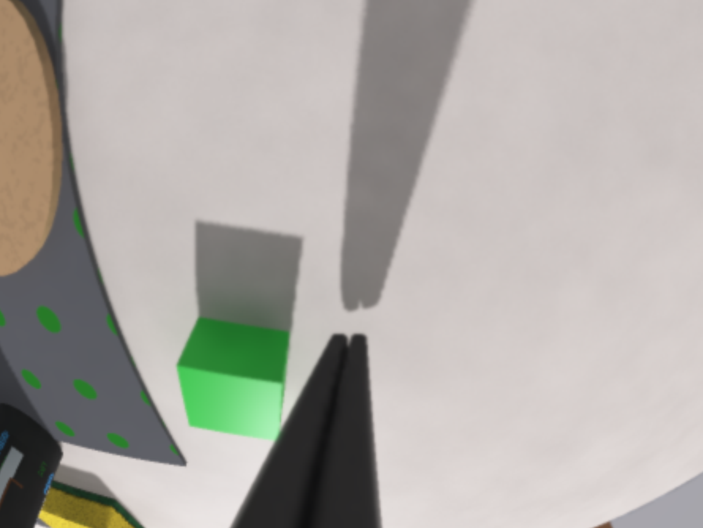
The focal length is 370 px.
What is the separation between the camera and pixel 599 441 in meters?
0.149

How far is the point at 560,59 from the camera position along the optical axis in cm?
6.8

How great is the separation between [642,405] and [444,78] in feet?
0.582

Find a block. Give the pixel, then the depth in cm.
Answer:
[234,378], 8.7 cm

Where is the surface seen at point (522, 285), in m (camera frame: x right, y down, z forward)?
(0.048, 0.006, 0.098)

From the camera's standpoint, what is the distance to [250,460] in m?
0.141

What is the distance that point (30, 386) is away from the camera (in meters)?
0.118

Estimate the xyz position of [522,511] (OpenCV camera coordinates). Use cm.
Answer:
(10.8, 16.1, 18.8)

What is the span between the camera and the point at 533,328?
10.6cm

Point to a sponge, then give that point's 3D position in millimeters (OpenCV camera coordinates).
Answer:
(93, 519), at (-169, 155, 158)

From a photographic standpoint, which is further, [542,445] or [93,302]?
[542,445]

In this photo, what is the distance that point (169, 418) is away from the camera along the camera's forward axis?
0.127m

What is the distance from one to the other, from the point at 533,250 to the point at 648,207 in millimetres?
41

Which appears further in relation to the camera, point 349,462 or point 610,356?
point 610,356

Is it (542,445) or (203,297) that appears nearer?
(203,297)

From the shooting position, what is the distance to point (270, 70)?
0.071 metres

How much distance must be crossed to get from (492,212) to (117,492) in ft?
0.821

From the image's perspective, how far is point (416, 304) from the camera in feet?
0.331

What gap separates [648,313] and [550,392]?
49 mm
